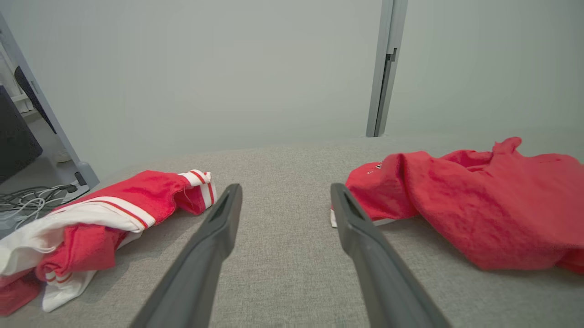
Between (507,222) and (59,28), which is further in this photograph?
(59,28)

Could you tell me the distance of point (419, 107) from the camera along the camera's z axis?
71.4 centimetres

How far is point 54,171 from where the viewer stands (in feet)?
3.939

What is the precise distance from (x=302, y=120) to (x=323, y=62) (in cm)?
17.7

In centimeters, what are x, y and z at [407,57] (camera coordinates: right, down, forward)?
(33.2, -34.0, 63.2)

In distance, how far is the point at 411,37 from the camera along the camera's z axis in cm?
60.5

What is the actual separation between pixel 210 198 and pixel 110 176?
0.923 ft

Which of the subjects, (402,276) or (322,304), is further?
(322,304)

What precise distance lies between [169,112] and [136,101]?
96 mm

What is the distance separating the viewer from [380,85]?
2.195ft

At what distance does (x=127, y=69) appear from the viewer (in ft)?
1.941

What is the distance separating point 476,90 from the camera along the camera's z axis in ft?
2.245

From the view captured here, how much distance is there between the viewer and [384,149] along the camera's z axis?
38.5 cm

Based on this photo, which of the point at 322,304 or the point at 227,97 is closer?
the point at 322,304

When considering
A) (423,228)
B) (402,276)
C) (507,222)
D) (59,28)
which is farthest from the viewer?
(59,28)

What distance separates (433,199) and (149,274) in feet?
0.866

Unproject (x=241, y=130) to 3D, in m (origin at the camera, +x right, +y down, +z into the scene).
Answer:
(-0.160, -0.142, 0.710)

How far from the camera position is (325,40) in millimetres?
594

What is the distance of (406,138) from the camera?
1.409 ft

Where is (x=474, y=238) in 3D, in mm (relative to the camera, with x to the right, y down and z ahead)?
(149, 53, 177)

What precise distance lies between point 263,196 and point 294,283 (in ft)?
0.404

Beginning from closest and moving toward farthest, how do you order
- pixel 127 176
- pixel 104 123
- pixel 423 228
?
pixel 423 228, pixel 127 176, pixel 104 123
